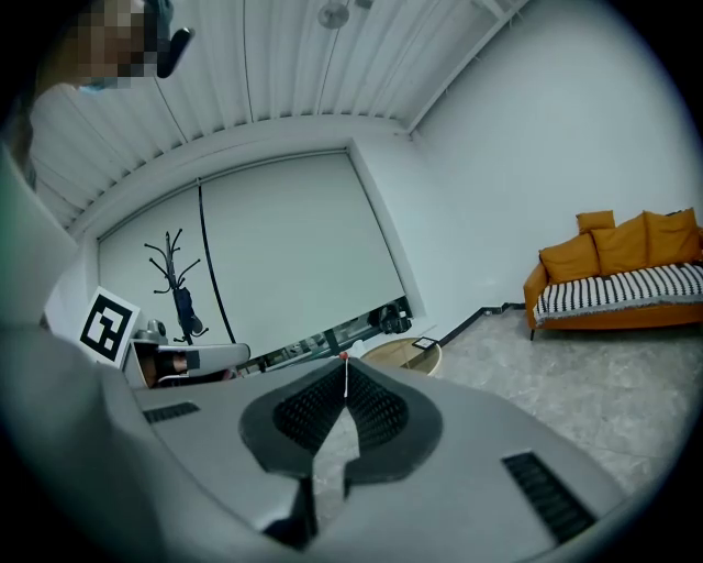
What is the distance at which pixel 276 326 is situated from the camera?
134.5 cm

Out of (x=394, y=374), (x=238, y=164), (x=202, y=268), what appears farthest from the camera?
(x=238, y=164)

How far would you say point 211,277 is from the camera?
1.22 m

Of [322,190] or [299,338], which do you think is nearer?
[299,338]

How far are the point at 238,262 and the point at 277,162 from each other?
3.825ft

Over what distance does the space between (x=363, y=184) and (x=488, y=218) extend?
4.978ft

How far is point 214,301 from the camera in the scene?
121.3 centimetres

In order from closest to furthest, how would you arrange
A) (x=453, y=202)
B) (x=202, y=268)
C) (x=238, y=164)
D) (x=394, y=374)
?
(x=394, y=374)
(x=202, y=268)
(x=238, y=164)
(x=453, y=202)

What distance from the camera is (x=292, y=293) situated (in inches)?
55.97

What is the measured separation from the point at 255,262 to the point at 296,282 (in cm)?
41.1

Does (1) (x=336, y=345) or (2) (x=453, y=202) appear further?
(2) (x=453, y=202)

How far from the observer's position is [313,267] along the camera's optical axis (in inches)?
59.14

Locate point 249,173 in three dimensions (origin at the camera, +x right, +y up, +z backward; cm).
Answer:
(-107.0, 111.4, -141.7)

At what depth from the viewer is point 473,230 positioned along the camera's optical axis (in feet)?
5.72

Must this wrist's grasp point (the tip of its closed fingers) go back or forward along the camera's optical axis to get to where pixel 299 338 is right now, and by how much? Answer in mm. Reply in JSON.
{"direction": "forward", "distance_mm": 1278}

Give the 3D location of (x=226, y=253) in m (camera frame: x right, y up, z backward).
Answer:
(-1.129, 0.230, -1.291)

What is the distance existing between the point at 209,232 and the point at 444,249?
246.4cm

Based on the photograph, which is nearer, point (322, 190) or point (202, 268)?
point (202, 268)

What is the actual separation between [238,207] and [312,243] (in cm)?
82.7

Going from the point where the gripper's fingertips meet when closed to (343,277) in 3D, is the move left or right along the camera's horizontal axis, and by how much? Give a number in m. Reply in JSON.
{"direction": "left", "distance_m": 0.071}

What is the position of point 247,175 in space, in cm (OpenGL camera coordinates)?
(-108.7, 108.4, -140.8)

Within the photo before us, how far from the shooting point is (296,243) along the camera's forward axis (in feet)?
4.87

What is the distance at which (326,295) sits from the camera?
59.21 inches

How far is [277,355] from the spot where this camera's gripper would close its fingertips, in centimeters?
198.3

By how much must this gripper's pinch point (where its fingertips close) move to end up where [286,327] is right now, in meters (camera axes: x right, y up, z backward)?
(-0.564, -0.370, -1.260)

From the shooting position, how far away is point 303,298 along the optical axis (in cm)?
144.1

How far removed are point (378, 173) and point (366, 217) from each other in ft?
1.70
